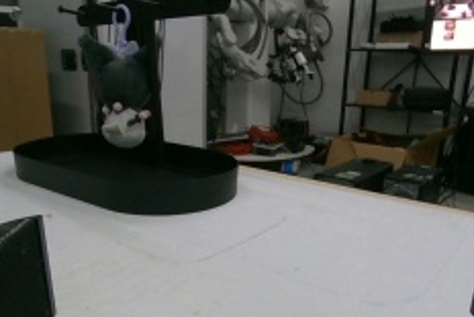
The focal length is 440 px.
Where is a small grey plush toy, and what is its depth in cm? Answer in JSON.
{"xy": [117, 64], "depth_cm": 48.6}
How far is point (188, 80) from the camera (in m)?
2.301
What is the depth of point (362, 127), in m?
3.206
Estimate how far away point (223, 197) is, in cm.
42.3
